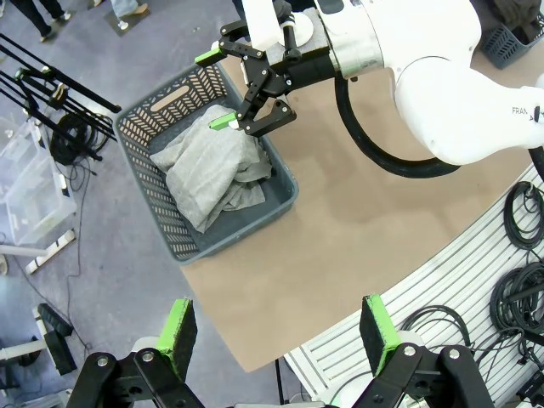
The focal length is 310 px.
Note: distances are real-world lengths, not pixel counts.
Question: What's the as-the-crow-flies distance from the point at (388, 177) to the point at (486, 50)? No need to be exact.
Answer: 460 millimeters

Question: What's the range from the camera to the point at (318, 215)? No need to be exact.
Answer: 562 millimeters

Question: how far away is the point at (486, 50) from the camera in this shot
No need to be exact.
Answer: 564 millimeters

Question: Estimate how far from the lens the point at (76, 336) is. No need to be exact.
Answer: 1476 millimeters

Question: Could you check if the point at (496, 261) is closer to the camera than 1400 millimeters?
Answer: yes

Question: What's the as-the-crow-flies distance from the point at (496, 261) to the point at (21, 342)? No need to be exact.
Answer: 2673 millimeters

